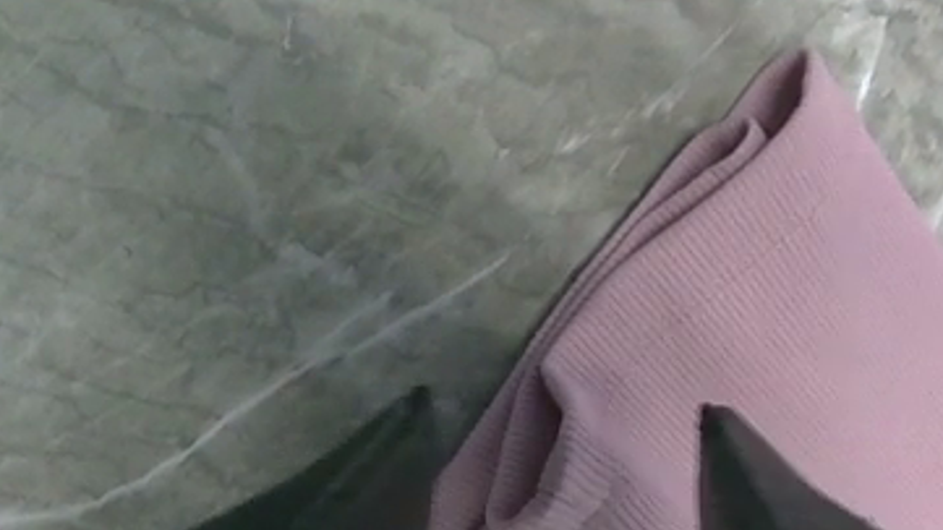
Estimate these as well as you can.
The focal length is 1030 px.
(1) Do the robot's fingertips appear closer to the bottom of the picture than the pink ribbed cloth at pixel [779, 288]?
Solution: Yes.
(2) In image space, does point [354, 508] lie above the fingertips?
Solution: No.
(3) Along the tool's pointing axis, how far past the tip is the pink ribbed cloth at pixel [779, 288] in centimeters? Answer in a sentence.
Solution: Depth-wise, along the approach, the pink ribbed cloth lies in front of the fingers by 5.7 cm.
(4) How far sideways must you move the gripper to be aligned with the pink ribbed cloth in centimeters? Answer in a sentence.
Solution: To be in line with the pink ribbed cloth, the fingertips should slide 4.1 cm right.
